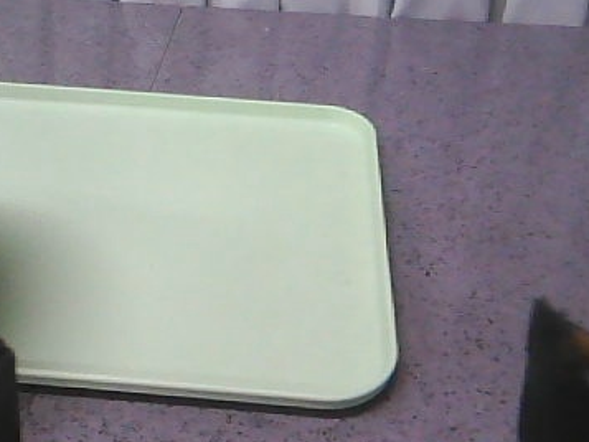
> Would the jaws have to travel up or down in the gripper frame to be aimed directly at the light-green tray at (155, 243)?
down
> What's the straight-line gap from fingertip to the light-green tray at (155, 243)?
roughly 0.338 meters
